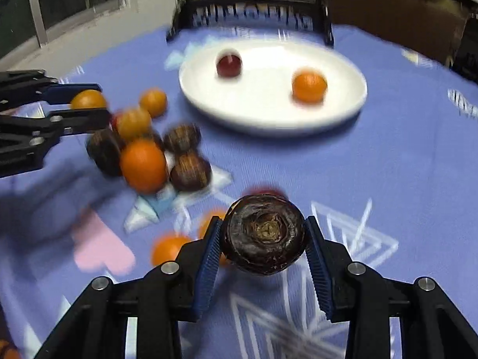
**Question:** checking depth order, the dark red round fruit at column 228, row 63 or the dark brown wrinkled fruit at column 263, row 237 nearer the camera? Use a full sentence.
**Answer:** From the camera's viewpoint, the closer of the dark red round fruit at column 228, row 63 and the dark brown wrinkled fruit at column 263, row 237 is the dark brown wrinkled fruit.

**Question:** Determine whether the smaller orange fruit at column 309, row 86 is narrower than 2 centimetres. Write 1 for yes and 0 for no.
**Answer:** 0

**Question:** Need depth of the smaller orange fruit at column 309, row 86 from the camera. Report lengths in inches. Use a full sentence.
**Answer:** The smaller orange fruit at column 309, row 86 sits 11.0 inches from the camera.

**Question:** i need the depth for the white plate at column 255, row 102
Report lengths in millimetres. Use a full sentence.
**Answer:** The camera is separated from the white plate at column 255, row 102 by 303 millimetres.

